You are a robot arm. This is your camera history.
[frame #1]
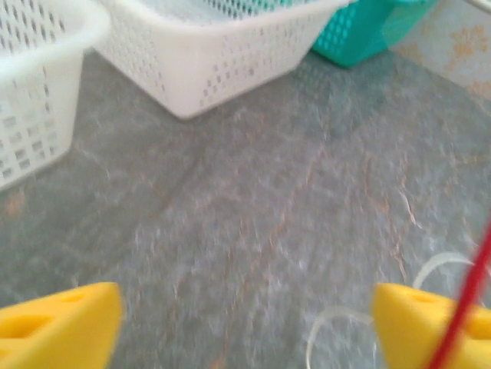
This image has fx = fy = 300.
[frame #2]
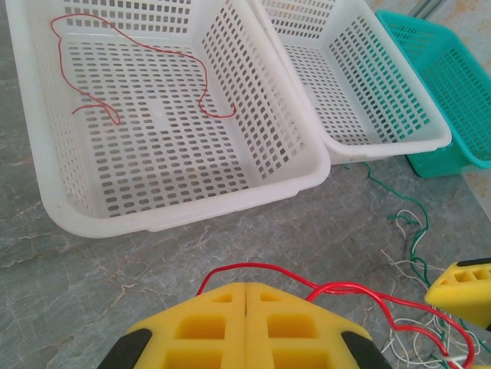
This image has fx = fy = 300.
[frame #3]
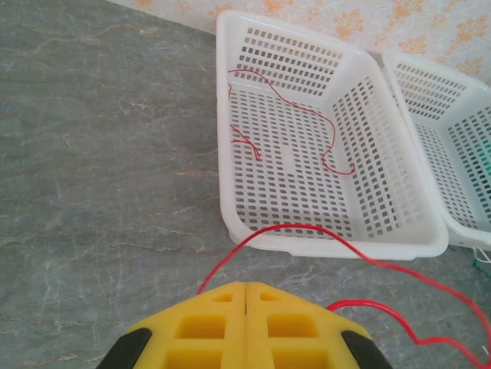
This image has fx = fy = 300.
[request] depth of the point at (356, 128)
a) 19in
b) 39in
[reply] a
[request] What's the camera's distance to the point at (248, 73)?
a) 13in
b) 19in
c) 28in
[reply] b
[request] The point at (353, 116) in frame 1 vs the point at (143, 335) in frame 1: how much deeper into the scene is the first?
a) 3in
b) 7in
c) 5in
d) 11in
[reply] b
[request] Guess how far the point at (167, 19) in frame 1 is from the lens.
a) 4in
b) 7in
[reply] b
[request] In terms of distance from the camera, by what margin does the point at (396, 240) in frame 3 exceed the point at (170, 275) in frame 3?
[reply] 2in
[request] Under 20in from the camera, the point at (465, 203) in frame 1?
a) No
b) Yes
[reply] b
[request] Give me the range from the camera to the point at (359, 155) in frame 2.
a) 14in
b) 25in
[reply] a
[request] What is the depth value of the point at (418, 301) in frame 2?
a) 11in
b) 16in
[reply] b
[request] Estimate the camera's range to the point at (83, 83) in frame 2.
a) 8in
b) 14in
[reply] b
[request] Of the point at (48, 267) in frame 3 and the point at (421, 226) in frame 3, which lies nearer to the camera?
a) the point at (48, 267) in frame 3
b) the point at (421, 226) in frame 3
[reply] a
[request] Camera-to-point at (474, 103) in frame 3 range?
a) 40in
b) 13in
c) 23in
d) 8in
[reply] c
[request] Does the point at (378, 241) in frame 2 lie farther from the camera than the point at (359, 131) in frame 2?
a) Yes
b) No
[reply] b
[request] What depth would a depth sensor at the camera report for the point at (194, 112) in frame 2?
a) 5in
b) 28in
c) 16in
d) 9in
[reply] c
